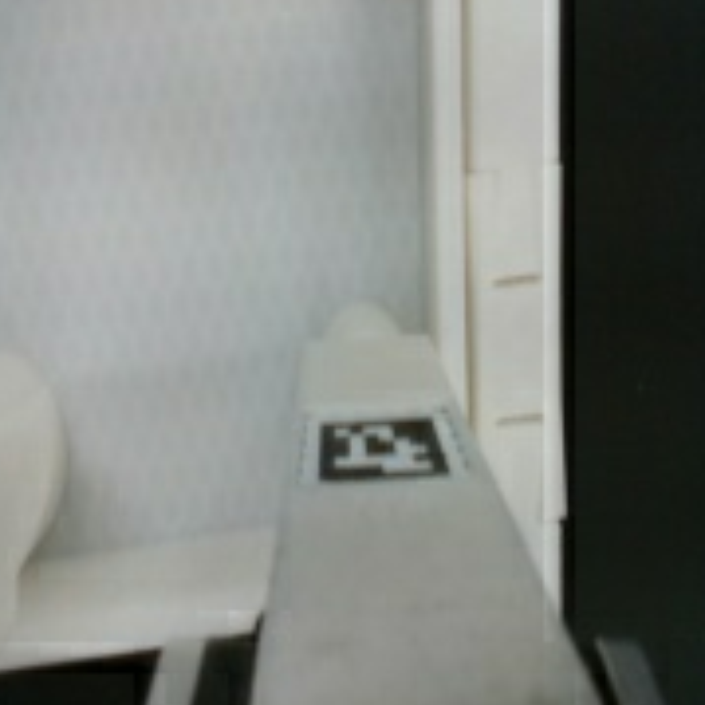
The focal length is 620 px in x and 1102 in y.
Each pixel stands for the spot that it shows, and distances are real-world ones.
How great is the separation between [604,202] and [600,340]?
0.022 meters

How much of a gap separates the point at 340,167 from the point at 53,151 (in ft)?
0.253

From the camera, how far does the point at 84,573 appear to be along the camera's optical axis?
0.577ft

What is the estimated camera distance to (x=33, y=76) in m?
0.167

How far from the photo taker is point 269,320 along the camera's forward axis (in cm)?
17.4

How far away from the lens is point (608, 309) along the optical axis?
0.576 feet

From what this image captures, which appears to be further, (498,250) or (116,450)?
(116,450)

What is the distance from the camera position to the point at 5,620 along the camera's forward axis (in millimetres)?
148

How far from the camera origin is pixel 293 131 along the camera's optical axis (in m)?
0.168

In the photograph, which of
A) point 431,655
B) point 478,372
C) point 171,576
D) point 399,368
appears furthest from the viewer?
point 171,576

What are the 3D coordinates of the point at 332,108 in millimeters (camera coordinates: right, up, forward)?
(-5, 37, 167)

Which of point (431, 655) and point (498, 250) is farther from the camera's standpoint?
point (498, 250)

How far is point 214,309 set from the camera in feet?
0.569

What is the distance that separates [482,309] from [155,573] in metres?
0.097

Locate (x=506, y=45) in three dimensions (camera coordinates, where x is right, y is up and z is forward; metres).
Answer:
(0.035, 0.039, 0.141)

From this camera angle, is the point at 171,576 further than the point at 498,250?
Yes

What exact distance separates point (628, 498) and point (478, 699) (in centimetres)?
13.4

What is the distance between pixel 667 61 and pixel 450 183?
71 mm

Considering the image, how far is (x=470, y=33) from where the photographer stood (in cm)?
14.1

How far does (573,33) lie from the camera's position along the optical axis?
16.7cm

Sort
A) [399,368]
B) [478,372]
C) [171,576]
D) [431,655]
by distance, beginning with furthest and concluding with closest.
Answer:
[171,576] → [478,372] → [399,368] → [431,655]

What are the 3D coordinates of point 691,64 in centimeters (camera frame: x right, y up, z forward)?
(9.2, 4.4, 16.8)

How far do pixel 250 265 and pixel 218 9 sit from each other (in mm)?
39
